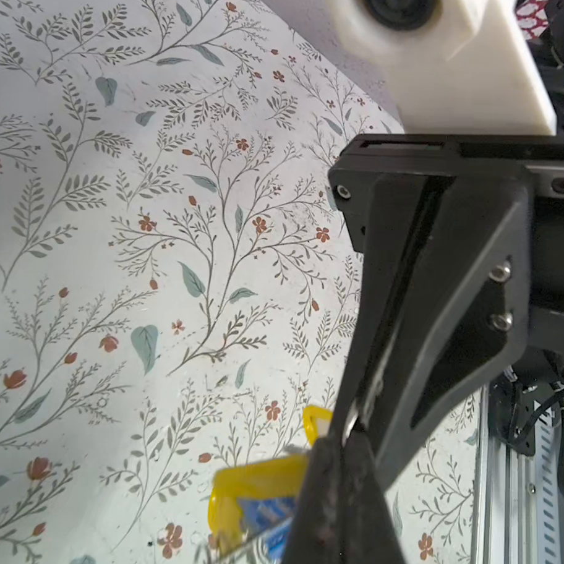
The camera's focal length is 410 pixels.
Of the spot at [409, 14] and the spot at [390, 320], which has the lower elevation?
The spot at [390, 320]
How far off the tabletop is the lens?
About 34.7 centimeters
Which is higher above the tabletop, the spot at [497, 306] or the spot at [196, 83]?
The spot at [497, 306]
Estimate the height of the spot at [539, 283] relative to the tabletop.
About 27.2 centimeters
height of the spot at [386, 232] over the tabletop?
About 25.9 centimeters
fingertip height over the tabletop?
About 25.7 centimeters
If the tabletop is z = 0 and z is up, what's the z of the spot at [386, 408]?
About 25.9 centimeters
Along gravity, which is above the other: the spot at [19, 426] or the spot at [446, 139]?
The spot at [446, 139]
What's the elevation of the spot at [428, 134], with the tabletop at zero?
About 26.8 centimeters
